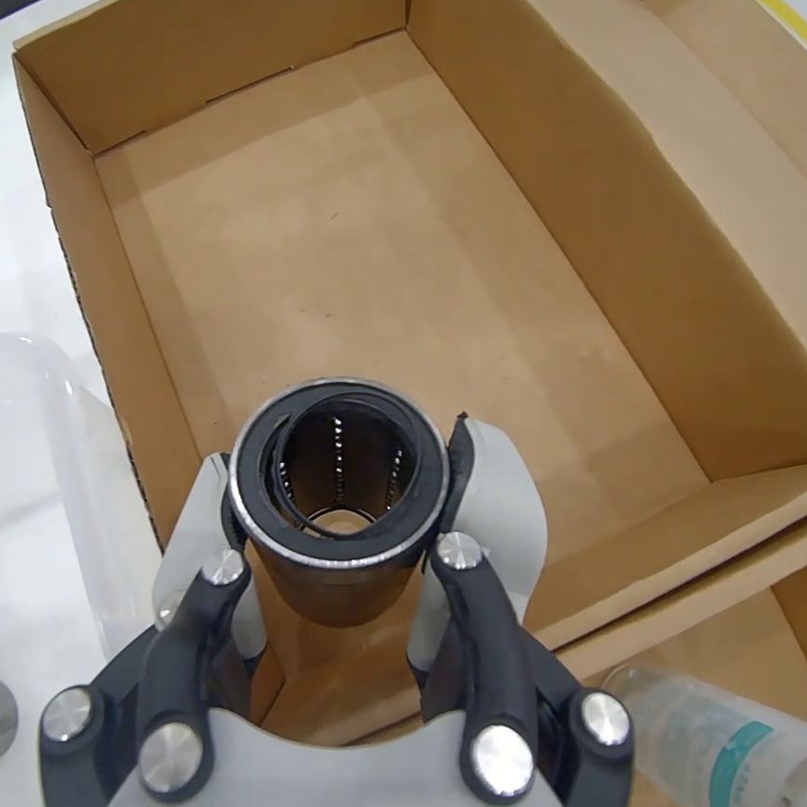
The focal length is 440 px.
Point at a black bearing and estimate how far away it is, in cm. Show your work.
Pixel: (336, 589)
Endpoints: (256, 546), (443, 441)
Span in the image = √((443 − 256)² + (546 − 441)²) = 214 px
Actual span ≈ 5.1 cm
Depth = focal length × actual span / span in the image = 440 × 5.1 / 214 = 10.5 cm
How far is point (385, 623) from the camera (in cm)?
18.4
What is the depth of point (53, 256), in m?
0.241
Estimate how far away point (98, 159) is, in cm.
24.7
